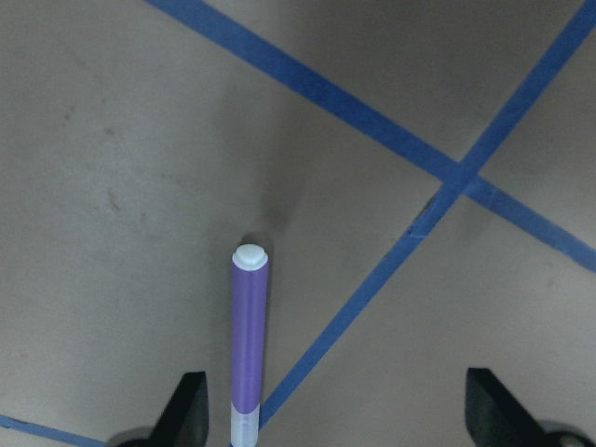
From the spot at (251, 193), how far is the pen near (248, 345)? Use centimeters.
Measured point to point, the spot at (251, 193) and the pen near (248, 345) are 7.6 cm apart.
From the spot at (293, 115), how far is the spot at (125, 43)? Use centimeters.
Measured point to point, the spot at (293, 115) and the spot at (125, 43) are 6.4 cm apart.
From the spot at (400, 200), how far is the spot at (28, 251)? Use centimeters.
Measured point to point, the spot at (400, 200) and the spot at (28, 251) are 16.2 cm apart.
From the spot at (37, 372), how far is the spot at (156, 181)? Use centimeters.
Measured point to point, the spot at (37, 372) and the spot at (156, 181) are 12.9 cm apart.
